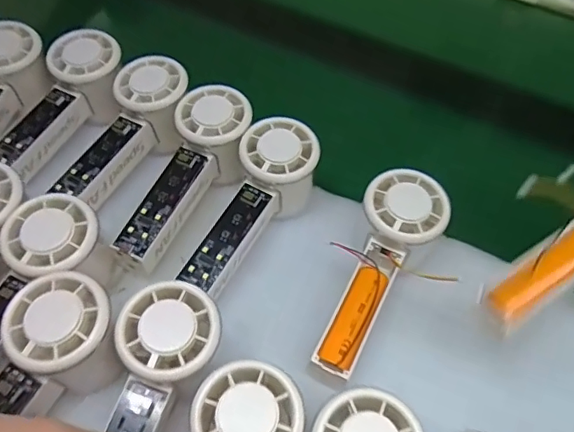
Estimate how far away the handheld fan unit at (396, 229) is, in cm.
36.8
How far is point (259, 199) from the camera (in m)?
0.367
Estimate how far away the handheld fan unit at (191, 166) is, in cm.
40.7
